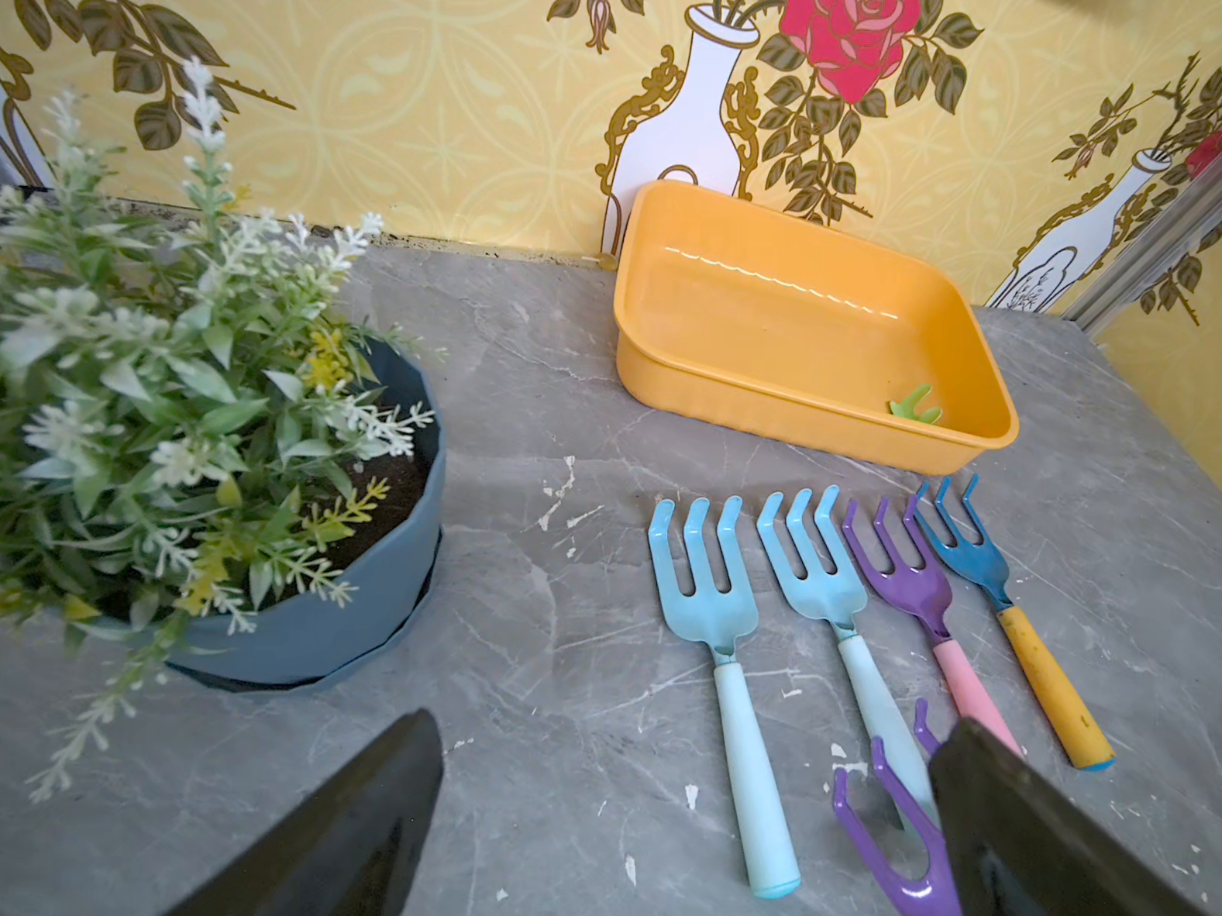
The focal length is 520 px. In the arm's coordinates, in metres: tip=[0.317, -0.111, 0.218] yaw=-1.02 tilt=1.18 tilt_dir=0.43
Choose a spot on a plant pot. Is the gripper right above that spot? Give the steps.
Plant pot: pixel (308, 637)
Going straight down, the gripper lands at: (558, 846)
Offset right in the image ≈ -0.109 m
Offset up in the image ≈ 0.052 m
Image right, in the arm's axes = (cos(yaw), sin(yaw)) = (cos(-1.02), sin(-1.02)) = (0.523, -0.852)
Image up, in the arm's axes = (-sin(yaw), cos(yaw)) = (0.852, 0.523)
Move = offset right × image right + offset up × image up = -0.109 × (0.523, -0.852) + 0.052 × (0.852, 0.523) = (-0.013, 0.120) m
Goal = tip + move = (0.317, -0.111) + (-0.013, 0.120) = (0.304, 0.009) m
Length of the move = √((-0.013)² + 0.120²) = 0.121 m
Lined up (within 0.02 m)? 0.121 ≥ 0.02, so no
